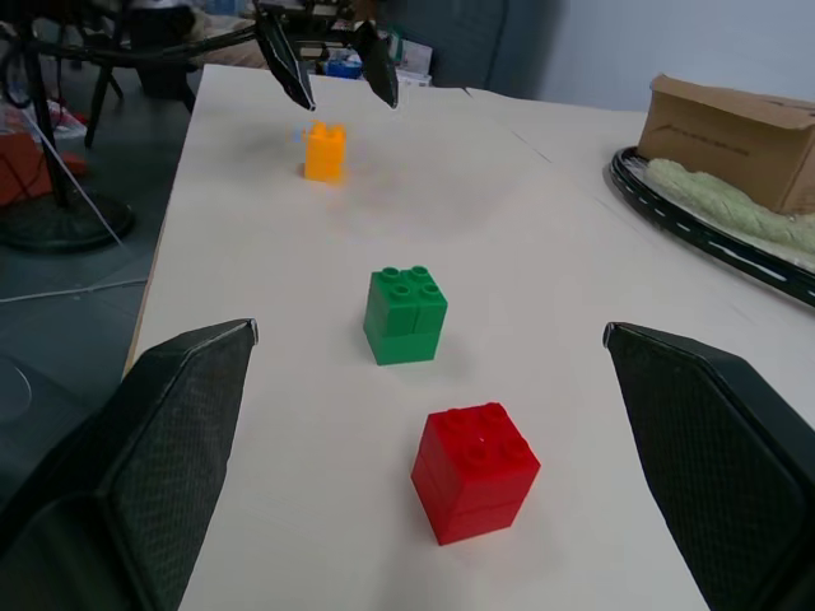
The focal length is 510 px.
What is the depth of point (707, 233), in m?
0.405
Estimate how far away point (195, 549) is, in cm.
7.2
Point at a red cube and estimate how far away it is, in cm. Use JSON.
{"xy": [476, 471], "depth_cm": 15.6}
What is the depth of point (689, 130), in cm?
51.6
